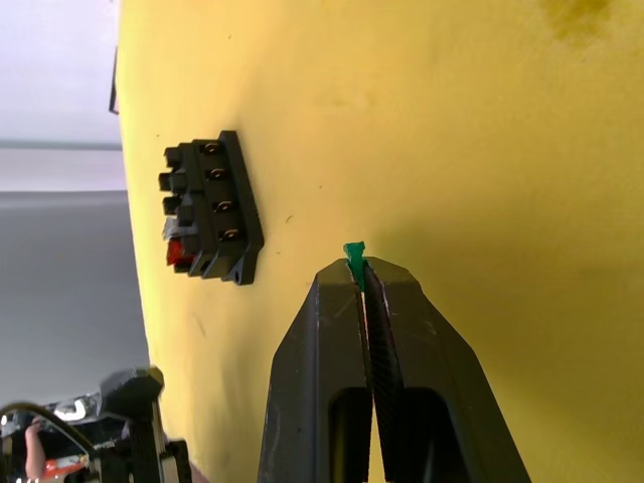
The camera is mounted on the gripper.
The estimated depth of point (456,44) from the camera is 8 cm.
Out of point (134,425) and point (560,140), the one further from the camera is point (134,425).
In camera coordinates, the green fuse located at (354,251) has a depth of 10 cm.
From the lens, point (624,242) is about 6 cm away.
Point (529,201) appears at a camera distance of 7 cm.
The estimated depth of point (526,196) from the camera is 7 cm.
Seen from the camera, point (596,28) lies at a depth of 6 cm.
